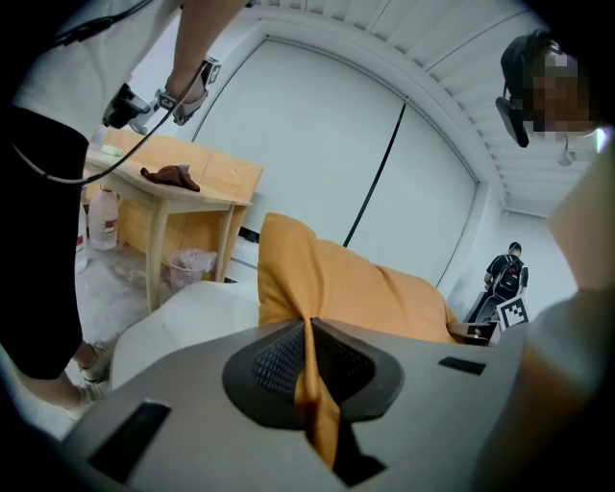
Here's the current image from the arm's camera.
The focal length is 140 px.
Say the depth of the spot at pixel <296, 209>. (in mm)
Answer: Depth: 1238 mm.
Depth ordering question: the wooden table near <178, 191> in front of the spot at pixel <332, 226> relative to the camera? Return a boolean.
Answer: true
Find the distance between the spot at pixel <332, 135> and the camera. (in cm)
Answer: About 108.5 cm from the camera.
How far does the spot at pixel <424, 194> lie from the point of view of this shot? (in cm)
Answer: 131.2 cm.
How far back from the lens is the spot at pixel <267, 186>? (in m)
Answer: Roughly 1.160 m.
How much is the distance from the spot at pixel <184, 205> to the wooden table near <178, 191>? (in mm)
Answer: Estimated: 190 mm.
